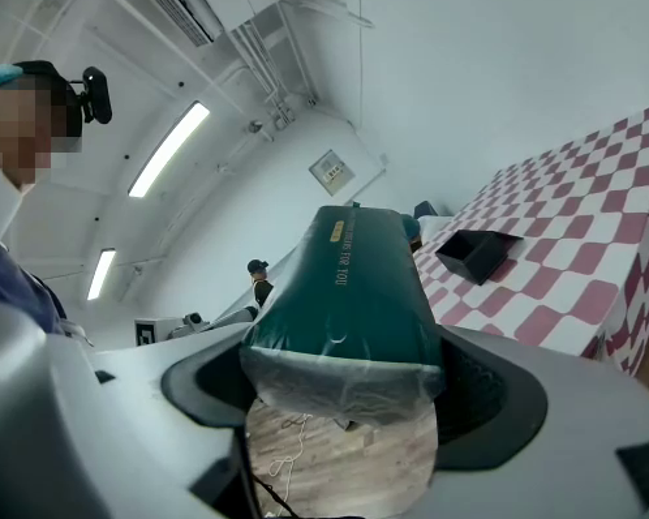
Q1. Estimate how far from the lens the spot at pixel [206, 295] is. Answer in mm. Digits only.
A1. 3405

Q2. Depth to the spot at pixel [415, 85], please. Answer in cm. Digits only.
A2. 92.3

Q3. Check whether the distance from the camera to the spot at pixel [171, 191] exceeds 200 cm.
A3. yes

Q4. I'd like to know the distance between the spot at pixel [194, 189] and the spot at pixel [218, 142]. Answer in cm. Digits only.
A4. 81.6

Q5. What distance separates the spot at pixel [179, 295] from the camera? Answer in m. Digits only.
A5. 3.528

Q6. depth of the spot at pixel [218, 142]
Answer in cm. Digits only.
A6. 226.1

